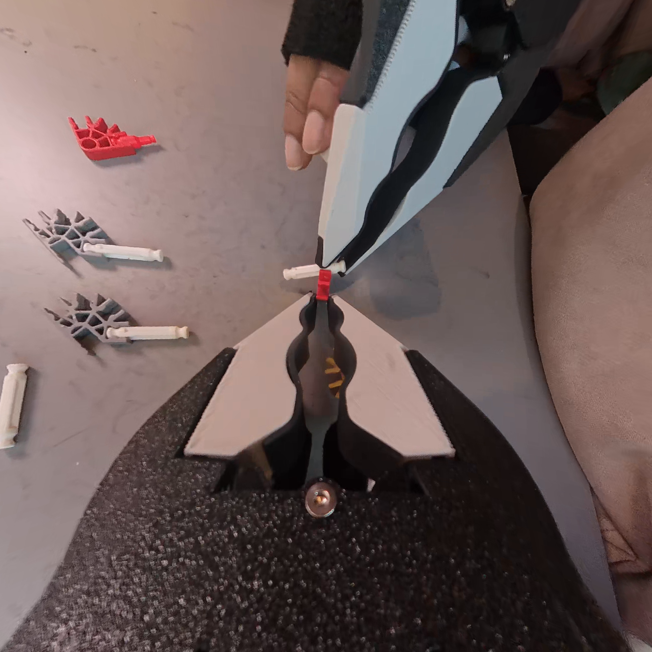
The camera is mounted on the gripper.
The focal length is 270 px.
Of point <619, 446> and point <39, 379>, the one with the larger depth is point <619, 446>.
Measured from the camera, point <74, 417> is 11.9 centimeters away.
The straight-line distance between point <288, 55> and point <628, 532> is 30.0 centimeters.
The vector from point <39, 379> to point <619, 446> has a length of 28.8 centimeters.
